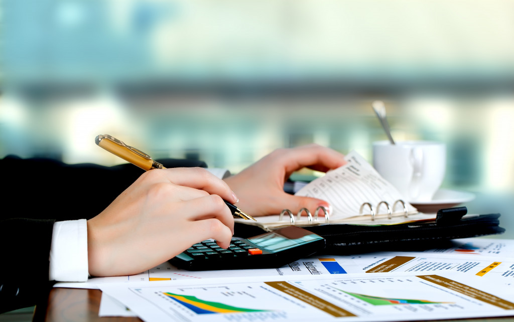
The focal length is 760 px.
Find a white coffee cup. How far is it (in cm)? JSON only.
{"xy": [411, 167], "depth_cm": 78.8}
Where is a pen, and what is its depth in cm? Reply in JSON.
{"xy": [147, 163], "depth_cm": 58.8}
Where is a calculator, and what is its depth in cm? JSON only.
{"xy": [252, 251], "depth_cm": 55.9}
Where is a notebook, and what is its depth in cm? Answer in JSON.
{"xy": [349, 199], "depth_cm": 72.7}
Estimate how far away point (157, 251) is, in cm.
54.1
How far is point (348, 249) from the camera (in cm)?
59.8
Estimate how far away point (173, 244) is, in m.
0.543
